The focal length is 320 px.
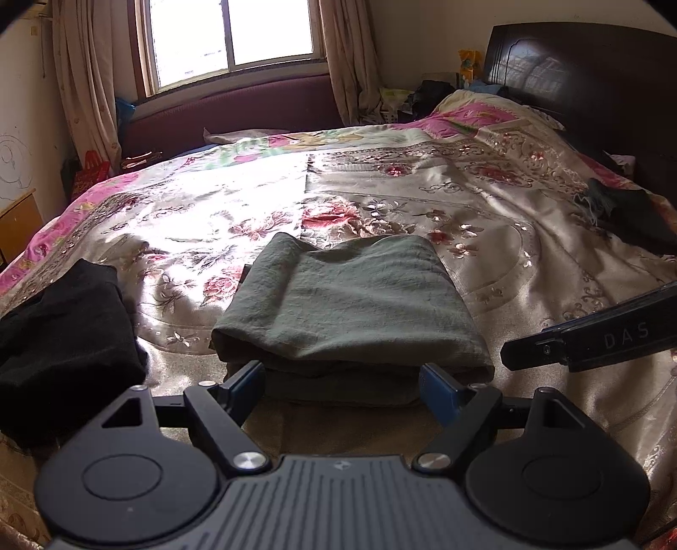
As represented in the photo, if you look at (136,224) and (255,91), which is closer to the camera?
(136,224)

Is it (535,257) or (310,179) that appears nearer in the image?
(535,257)

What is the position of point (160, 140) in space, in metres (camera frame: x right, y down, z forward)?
(-1.267, -1.078, 1.759)

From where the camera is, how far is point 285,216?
0.503 meters

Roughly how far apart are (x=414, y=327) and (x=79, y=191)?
7.942 feet

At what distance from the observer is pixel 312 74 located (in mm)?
1855

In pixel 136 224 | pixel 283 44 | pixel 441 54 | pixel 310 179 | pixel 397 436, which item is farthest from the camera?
pixel 283 44

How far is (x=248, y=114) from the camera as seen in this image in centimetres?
184.1

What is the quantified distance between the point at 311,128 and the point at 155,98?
3.994 ft

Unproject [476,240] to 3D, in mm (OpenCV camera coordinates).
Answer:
(187, -73, 404)

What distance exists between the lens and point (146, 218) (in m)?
0.557

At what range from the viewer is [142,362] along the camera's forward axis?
0.815ft

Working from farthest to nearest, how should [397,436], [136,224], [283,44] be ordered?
[283,44] → [136,224] → [397,436]

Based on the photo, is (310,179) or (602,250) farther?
(310,179)

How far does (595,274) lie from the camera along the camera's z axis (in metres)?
0.339

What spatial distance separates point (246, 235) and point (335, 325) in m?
0.299

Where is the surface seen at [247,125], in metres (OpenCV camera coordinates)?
(-0.636, -1.148, 1.874)

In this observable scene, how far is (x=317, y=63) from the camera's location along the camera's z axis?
182.6 cm

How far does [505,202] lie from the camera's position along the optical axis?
0.517m

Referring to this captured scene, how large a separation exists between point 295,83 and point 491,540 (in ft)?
7.665

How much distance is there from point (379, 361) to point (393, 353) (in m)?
0.011

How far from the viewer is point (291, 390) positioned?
8.22 inches

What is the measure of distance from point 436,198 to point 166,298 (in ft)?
1.530
